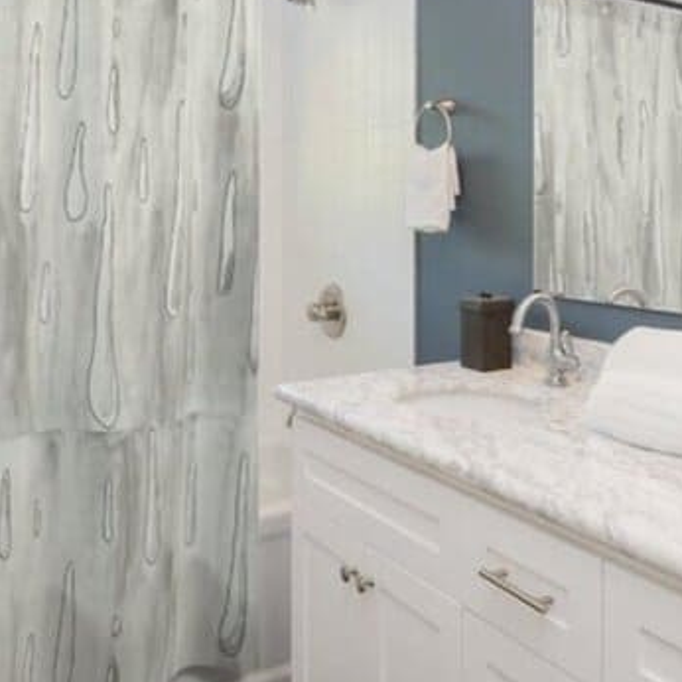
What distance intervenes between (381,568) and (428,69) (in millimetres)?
1242

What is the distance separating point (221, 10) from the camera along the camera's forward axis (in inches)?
77.8

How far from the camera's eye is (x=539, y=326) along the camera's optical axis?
185 cm

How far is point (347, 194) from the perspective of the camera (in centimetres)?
246

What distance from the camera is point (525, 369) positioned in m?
1.84

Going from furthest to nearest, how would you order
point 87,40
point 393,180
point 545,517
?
point 393,180, point 87,40, point 545,517

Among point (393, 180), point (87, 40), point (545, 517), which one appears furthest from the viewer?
point (393, 180)

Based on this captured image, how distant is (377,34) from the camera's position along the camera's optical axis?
2273 mm

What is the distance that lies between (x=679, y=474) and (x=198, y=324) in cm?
125

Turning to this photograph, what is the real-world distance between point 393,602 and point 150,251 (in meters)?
0.99

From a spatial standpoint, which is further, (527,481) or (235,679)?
(235,679)

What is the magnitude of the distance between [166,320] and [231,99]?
0.54 metres

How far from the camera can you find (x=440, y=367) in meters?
1.92

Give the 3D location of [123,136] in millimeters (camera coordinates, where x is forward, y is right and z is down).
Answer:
(1931, -484, -460)

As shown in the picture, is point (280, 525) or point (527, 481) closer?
point (527, 481)

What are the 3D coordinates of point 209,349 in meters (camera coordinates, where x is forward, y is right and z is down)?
(2.08, -0.31, 0.02)

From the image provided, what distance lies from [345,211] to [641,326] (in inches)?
43.4

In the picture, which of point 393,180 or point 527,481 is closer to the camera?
point 527,481

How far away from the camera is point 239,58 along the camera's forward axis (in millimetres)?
2007

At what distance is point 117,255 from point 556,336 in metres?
0.99

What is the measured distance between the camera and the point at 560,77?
1733 millimetres

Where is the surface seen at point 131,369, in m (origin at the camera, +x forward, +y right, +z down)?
(2.01, -0.47, 0.06)

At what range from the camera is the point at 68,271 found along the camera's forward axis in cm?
191
